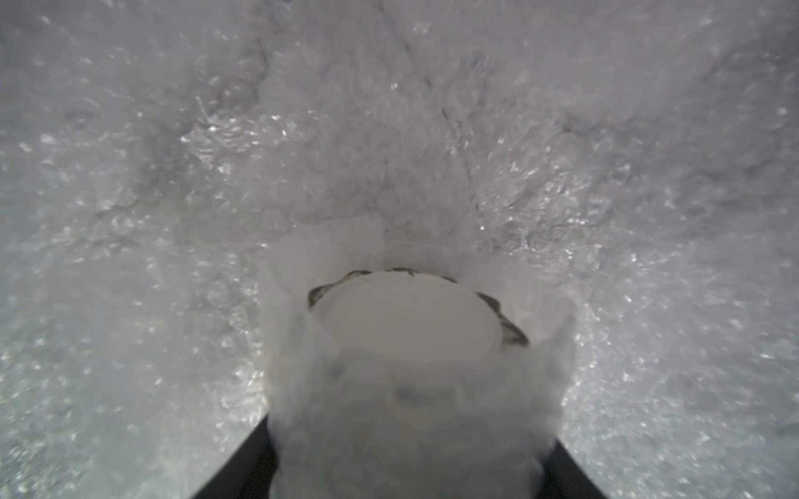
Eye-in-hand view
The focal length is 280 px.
<question>How much more forward travel do the fingers need to be level with the bubble wrap at pixel (575, 134)?
A: 89 mm
B: 331 mm
C: 171 mm
D: 46 mm</question>
<answer>D</answer>
<question>The bubble wrap at pixel (575, 134) is to the right of the end effector, true?
A: Yes
B: No</question>
<answer>A</answer>
<question>Should the arm shift up or down, in the image from its camera, to be aimed at the bubble wrap at pixel (575, 134)?
A: down
B: up</question>
<answer>B</answer>
